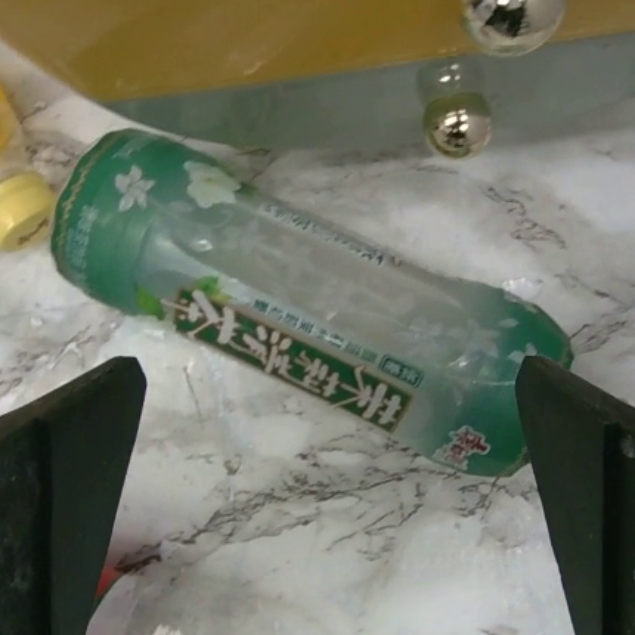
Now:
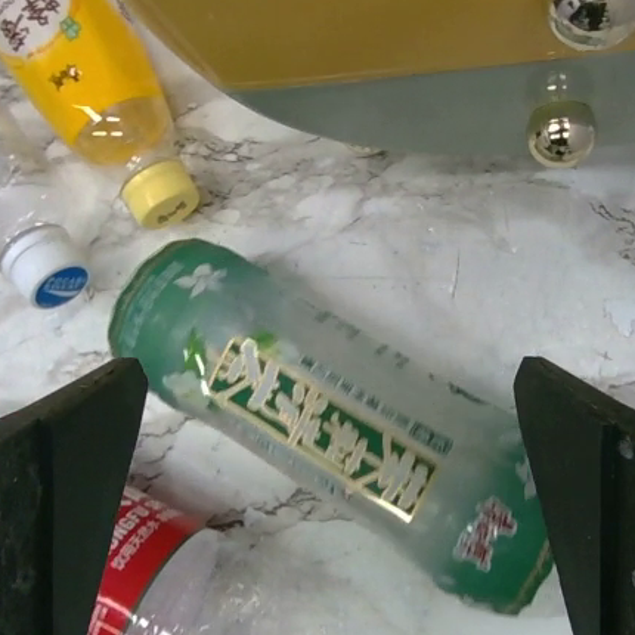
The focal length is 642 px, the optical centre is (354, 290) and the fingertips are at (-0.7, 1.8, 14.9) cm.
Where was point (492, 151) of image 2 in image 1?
[382, 142]
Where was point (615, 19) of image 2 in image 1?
[534, 25]
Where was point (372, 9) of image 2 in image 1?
[272, 11]
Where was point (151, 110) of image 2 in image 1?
out of view
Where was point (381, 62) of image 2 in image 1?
[277, 64]
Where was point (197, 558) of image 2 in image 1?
[114, 613]
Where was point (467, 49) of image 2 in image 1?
[369, 48]
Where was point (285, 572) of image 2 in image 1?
[212, 600]
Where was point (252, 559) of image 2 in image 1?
[173, 595]
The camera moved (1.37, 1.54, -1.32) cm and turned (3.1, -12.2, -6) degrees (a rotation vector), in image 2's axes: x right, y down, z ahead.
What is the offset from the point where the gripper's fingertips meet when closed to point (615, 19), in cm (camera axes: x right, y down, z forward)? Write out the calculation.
Match in image 1: (534, 25)
Lens distortion: small
Without the rotation = (534, 25) rotated by (-3.1, 12.2, 6) degrees = (715, 71)
Parallax in x = 715 - 615 = 100 px
Pixels from centre = 715 - 354 = 361 px
Depth = (focal length * move right - pixels from centre * move ahead) / parallax = (642 * 1.37 - 361 * (-1.32)) / 100 = (879.54 - (-476.52)) / 100 = 1356.06 / 100 = 13.6 cm
Right of the camera = (x - centre x) * depth / focal length = (615 - 354) * 13.6 / 642 = 5.5 cm
Down from the camera = (y - centre y) * depth / focal length = (19 - 290) * 13.6 / 642 = -5.7 cm
Offset = (right, down, depth) - fingertips = (5.5, -5.7, 13.6) - (-0.7, 1.8, 14.9) = (6.2, -7.5, -1.3) cm
Between the fingers? no
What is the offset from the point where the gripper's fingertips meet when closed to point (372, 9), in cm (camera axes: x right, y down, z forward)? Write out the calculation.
Match in image 1: (272, 11)
Lens distortion: small
Without the rotation = (272, 11) rotated by (-3.1, 12.2, 6) degrees = (437, 52)
Parallax in x = 437 - 372 = 65 px
Pixels from centre = 437 - 354 = 83 px
Depth = (focal length * move right - pixels from centre * move ahead) / parallax = (642 * 1.37 - 83 * (-1.32)) / 65 = (879.54 - (-109.56)) / 65 = 989.1 / 65 = 15.2 cm
Right of the camera = (x - centre x) * depth / focal length = (372 - 354) * 15.2 / 642 = 0.4 cm
Down from the camera = (y - centre y) * depth / focal length = (9 - 290) * 15.2 / 642 = -6.7 cm
Offset = (right, down, depth) - fingertips = (0.4, -6.7, 15.2) - (-0.7, 1.8, 14.9) = (1.1, -8.5, 0.3) cm
Between the fingers? no
